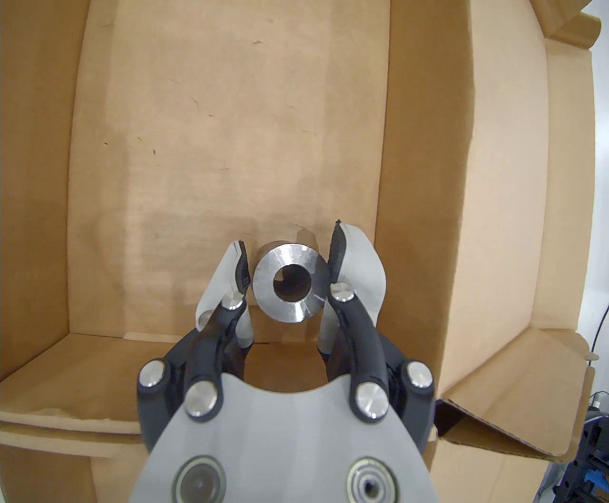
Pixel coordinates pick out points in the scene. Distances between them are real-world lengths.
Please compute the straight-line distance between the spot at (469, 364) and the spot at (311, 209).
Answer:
About 13.4 centimetres
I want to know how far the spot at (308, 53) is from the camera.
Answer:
About 14.9 centimetres
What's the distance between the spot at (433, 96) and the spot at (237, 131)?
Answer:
About 11.8 centimetres
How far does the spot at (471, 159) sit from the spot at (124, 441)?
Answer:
About 19.7 centimetres
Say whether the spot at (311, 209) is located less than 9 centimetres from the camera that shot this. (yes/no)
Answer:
No
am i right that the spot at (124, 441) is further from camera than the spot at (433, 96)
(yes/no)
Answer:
No
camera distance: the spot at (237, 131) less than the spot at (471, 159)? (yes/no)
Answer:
No
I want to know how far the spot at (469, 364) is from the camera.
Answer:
About 12.4 centimetres
